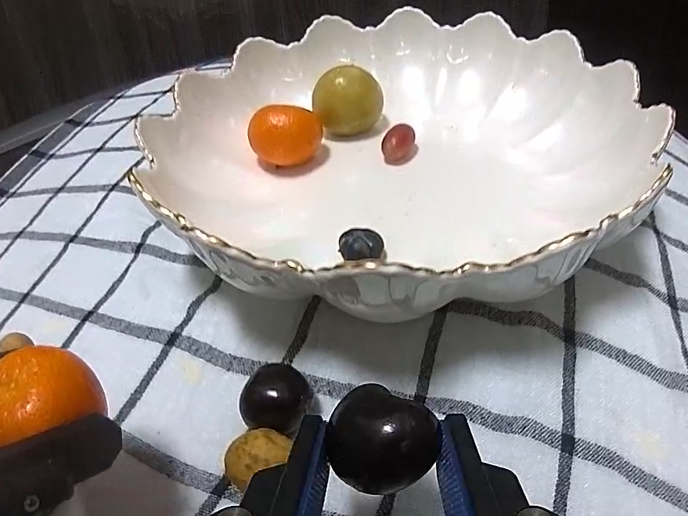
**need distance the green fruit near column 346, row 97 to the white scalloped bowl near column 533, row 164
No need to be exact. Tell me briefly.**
Roughly 12 centimetres in a straight line.

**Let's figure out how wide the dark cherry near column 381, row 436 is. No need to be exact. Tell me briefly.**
Somewhere near 3 centimetres.

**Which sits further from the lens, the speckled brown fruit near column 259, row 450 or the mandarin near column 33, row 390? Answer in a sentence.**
It would be the speckled brown fruit.

